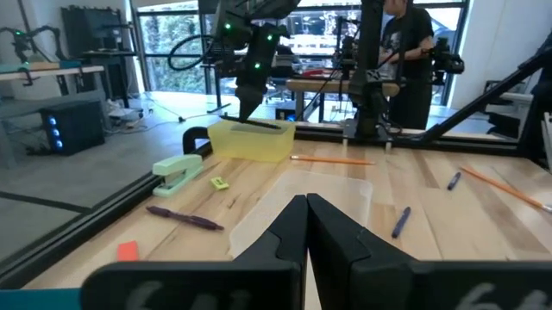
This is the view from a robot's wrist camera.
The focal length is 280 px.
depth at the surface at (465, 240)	0.37m
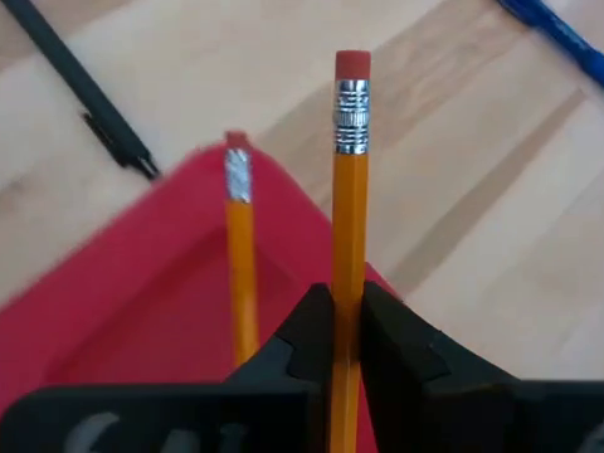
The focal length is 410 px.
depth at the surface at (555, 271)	0.23m
